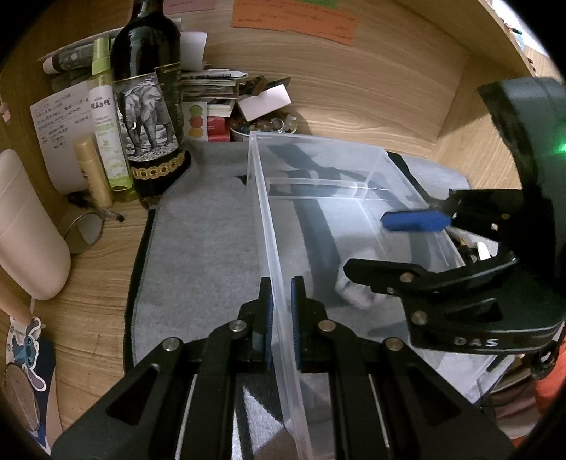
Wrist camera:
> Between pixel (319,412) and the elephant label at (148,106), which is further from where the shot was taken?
The elephant label at (148,106)
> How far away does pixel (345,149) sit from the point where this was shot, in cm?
22.8 centimetres
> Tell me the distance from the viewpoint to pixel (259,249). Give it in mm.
206 millimetres
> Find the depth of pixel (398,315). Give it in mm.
175 millimetres
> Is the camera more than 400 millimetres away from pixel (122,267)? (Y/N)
N
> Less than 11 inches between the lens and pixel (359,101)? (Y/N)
N
